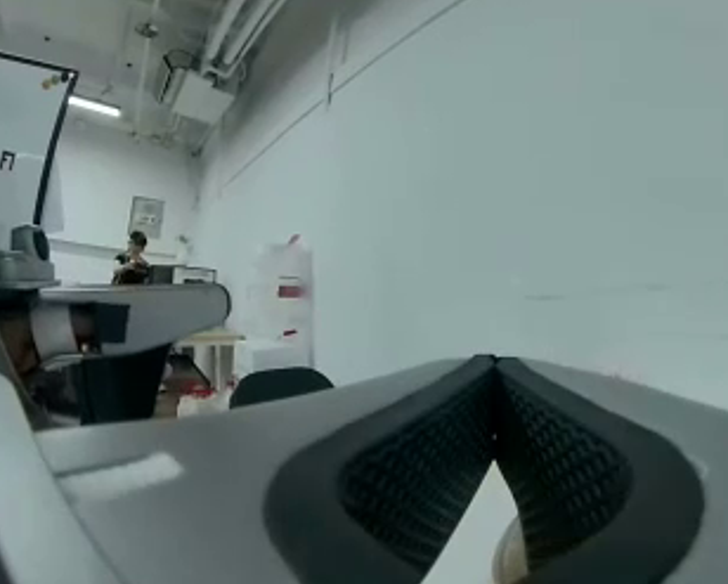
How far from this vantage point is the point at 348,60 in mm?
1601

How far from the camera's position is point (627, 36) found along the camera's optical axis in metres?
0.507

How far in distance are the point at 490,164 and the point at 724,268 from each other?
636 millimetres

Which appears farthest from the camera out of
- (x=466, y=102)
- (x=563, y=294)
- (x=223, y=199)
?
(x=223, y=199)

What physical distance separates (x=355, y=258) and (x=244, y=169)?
2003 millimetres

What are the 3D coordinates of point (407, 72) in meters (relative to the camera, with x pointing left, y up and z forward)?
(-0.120, 0.816, 1.190)

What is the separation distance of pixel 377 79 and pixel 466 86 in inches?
22.47

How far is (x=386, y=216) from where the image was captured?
1286 mm

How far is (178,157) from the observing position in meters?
5.088

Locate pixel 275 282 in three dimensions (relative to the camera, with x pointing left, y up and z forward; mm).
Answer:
(409, 36, 1759)

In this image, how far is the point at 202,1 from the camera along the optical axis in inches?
95.30

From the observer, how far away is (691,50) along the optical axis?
0.396 meters

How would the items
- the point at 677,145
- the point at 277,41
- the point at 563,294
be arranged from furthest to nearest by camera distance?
the point at 277,41, the point at 563,294, the point at 677,145

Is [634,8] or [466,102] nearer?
[634,8]

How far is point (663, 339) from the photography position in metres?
0.541

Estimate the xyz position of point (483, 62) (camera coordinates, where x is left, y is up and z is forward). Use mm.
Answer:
(-322, 681, 882)

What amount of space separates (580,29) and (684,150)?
1.416ft

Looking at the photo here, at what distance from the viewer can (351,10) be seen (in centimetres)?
164.9

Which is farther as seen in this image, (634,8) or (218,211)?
(218,211)

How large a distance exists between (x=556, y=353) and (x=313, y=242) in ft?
4.250

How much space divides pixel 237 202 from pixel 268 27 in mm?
1589

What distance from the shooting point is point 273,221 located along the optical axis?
7.531 ft

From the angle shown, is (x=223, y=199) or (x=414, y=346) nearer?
(x=414, y=346)
